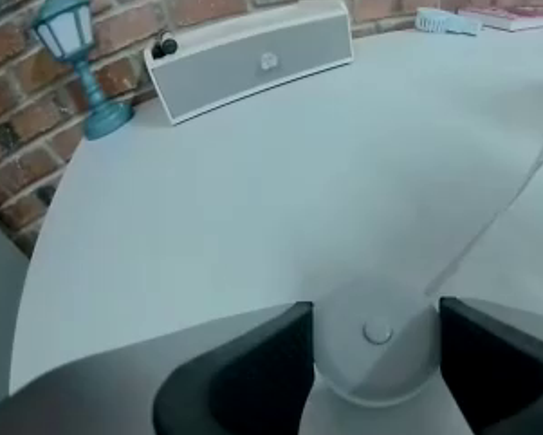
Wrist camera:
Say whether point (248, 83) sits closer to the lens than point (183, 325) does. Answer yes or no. no
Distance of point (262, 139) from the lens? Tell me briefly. Maybe 9.5 in.
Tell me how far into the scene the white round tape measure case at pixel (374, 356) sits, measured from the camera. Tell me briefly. Its depth is about 3.4 in.
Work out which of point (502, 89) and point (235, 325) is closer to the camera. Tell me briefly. Closer: point (235, 325)
